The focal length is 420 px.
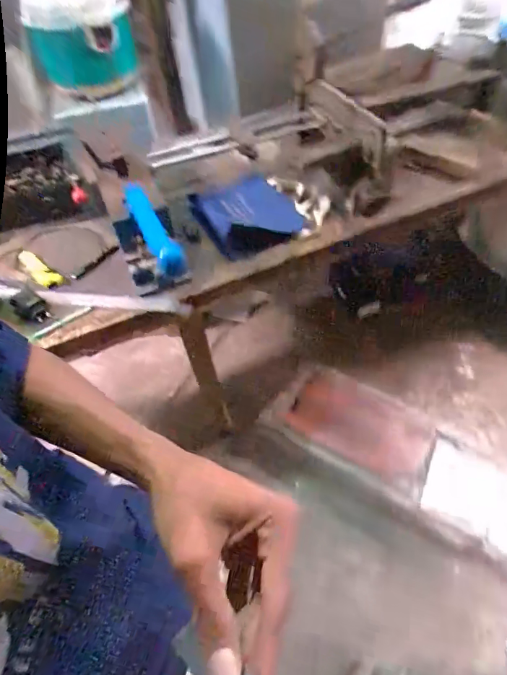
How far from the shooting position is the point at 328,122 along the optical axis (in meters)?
0.968

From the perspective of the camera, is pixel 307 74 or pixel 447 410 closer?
pixel 307 74

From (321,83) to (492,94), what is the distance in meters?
0.437

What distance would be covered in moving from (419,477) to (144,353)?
3.443 feet

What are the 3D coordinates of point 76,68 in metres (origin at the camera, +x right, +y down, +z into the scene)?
(-0.512, -0.782, 1.204)

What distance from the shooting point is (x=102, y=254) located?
0.877 metres

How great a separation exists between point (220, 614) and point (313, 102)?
1031 millimetres

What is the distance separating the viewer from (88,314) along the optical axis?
81.0 centimetres

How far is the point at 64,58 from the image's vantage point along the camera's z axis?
1.197 m

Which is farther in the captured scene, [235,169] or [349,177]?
[235,169]

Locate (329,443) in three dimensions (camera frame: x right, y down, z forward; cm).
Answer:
(23.9, 33.4, 130.4)

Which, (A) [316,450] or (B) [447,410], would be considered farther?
(B) [447,410]

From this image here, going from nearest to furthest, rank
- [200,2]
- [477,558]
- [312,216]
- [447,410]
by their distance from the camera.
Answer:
[312,216] → [477,558] → [200,2] → [447,410]

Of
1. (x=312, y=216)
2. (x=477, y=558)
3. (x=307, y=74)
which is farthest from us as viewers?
(x=477, y=558)

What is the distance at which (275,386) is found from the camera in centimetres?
145.3

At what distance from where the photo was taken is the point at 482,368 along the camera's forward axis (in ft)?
5.794

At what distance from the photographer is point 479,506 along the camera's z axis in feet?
3.941

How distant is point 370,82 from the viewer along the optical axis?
1055 millimetres

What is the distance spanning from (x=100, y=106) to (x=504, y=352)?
174.2cm

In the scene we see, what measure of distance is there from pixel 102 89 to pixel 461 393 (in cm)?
158.9

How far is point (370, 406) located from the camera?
51.54 inches

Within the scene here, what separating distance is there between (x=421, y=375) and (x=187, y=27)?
1563mm

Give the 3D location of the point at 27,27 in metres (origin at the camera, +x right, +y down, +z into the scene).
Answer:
(-0.649, -0.889, 1.190)
